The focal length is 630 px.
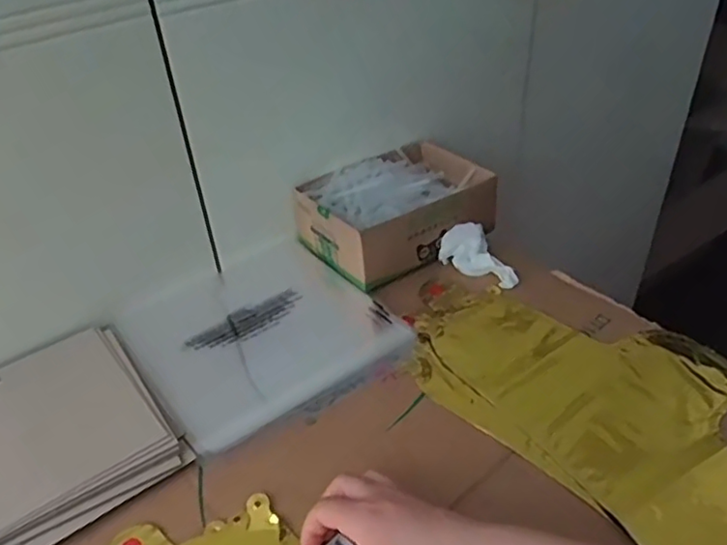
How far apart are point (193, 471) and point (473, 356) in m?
0.248

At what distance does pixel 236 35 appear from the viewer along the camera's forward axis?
0.881m

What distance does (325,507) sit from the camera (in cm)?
40.0

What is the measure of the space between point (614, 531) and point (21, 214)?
25.96 inches

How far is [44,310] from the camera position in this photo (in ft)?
2.338

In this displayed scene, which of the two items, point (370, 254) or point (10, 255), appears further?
point (10, 255)

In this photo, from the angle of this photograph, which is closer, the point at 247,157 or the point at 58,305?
the point at 58,305

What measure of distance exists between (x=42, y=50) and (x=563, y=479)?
637 mm

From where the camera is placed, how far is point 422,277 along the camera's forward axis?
63.8 centimetres

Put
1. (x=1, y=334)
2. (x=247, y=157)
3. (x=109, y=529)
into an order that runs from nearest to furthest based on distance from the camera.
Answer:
(x=109, y=529) < (x=1, y=334) < (x=247, y=157)

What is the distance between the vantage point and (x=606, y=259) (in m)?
1.409

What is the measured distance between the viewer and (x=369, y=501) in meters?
0.381

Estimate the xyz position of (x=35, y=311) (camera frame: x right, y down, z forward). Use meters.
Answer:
(-0.365, 0.044, 0.706)

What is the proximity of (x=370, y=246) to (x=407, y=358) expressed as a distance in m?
0.116

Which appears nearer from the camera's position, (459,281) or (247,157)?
(459,281)

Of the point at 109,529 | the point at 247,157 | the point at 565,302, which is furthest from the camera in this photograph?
the point at 247,157

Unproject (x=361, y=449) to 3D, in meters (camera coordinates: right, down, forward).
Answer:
(-0.002, 0.136, 0.480)

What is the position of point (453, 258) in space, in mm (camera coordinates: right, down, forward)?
(95, -15, 655)

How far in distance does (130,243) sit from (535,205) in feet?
2.967

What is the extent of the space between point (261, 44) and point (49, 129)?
1.105 ft

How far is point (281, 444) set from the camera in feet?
1.608

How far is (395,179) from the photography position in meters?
0.664

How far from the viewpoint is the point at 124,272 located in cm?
72.4
